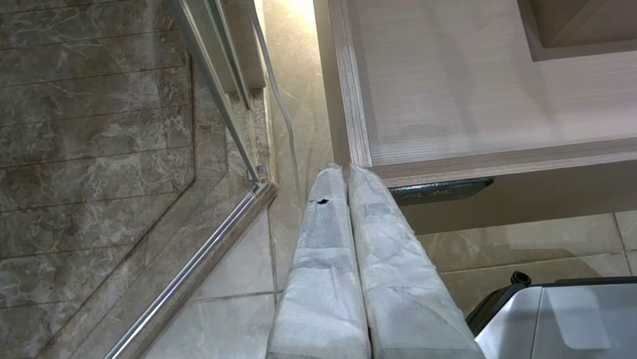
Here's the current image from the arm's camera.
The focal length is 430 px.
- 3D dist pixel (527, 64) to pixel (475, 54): 6.2 cm.
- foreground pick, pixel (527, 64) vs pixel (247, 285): Pixel (527, 64).
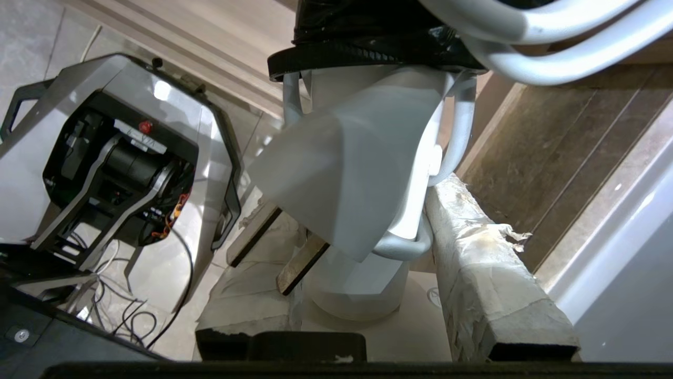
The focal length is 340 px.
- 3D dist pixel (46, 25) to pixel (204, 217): 66.2 cm.
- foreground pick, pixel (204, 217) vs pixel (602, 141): Pixel (602, 141).
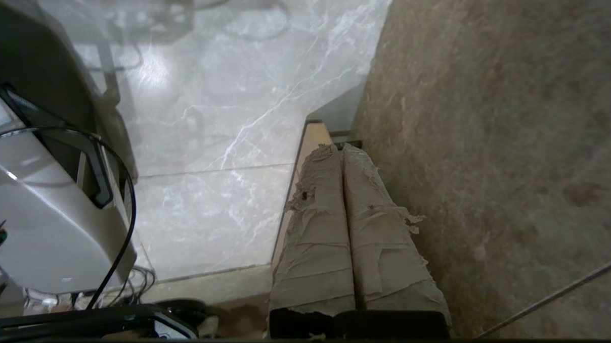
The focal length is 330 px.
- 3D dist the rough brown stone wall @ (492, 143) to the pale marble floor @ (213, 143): 54.7 cm.
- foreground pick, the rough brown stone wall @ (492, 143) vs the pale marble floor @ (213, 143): The rough brown stone wall.
